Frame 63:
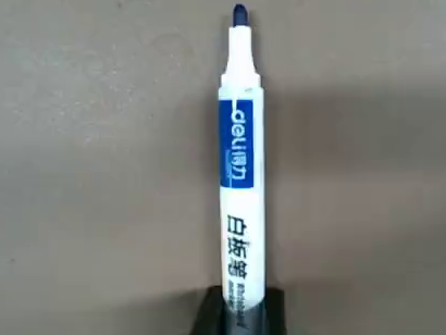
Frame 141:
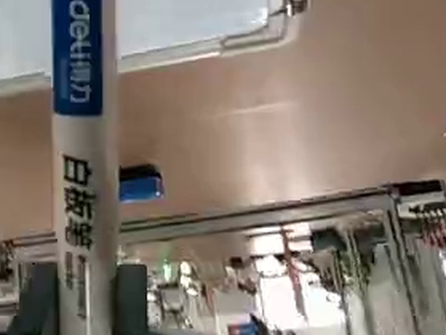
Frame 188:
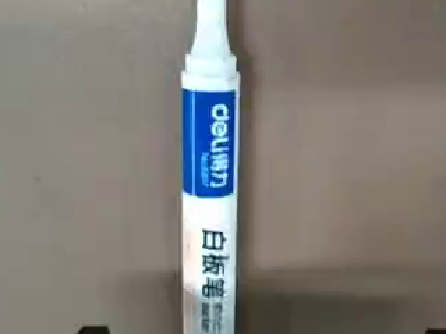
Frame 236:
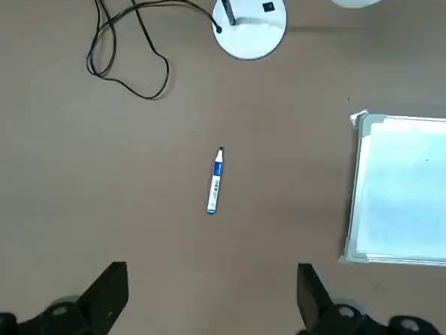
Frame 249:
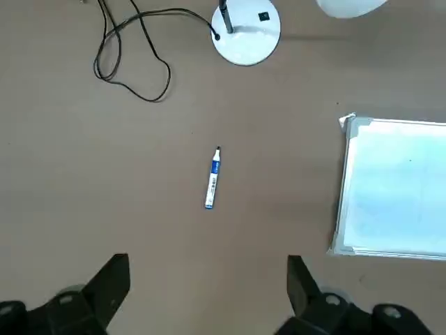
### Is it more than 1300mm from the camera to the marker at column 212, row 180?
no

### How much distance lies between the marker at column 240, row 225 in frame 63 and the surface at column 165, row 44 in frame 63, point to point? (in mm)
66

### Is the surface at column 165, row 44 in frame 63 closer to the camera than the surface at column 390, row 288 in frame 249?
yes

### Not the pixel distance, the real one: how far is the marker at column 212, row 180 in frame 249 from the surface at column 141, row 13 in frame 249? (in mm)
376

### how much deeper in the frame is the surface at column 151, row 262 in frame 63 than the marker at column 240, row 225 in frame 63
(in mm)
21

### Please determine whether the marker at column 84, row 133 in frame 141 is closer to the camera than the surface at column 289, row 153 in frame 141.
yes

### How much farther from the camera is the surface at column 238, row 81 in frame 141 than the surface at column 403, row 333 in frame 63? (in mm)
325

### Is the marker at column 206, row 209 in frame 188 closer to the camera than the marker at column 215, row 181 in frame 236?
yes

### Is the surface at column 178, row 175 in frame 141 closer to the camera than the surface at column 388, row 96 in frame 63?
no

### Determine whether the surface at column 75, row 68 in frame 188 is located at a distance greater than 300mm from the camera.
no

